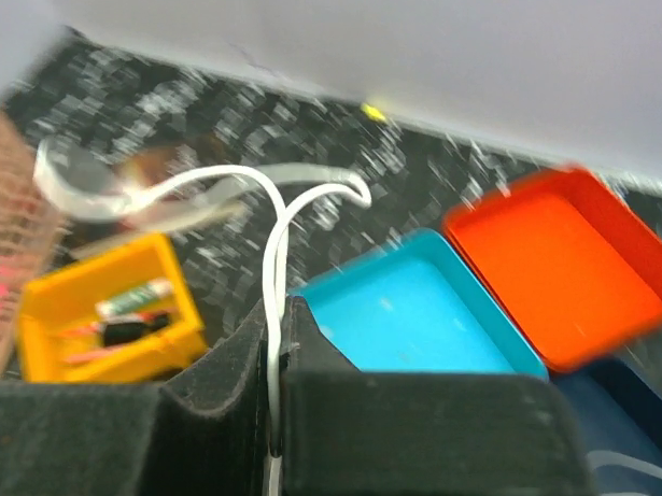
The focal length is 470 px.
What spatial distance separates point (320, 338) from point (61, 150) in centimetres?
67.9

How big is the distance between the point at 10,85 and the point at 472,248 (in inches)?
29.58

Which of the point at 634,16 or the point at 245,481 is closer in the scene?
the point at 245,481

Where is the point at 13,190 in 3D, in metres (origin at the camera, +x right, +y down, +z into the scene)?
(-0.345, -0.062, 0.484)

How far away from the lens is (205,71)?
729mm

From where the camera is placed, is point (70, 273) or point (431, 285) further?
point (431, 285)

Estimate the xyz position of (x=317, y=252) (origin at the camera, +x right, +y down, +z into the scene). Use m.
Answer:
(-0.017, 0.005, 0.549)

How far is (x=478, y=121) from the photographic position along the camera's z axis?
2.084ft

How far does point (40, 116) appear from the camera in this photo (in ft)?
2.237

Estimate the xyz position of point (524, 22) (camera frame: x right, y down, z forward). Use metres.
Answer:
(0.210, -0.246, 0.518)

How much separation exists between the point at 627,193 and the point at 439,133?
23.9cm

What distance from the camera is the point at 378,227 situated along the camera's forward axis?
22.29 inches

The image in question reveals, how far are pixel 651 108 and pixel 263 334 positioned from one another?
598 millimetres

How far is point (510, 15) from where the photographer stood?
0.518m

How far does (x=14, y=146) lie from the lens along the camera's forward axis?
48.0 cm

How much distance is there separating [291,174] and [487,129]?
10.57 inches

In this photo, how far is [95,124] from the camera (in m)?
0.670

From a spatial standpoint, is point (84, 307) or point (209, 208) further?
point (209, 208)

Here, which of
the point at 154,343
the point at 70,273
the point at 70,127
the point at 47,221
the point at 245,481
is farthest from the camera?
the point at 70,127

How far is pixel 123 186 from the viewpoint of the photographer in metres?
0.592

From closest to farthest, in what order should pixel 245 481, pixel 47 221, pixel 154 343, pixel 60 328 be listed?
pixel 245 481 < pixel 154 343 < pixel 60 328 < pixel 47 221

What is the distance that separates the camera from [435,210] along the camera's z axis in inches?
22.76

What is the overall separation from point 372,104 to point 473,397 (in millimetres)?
681
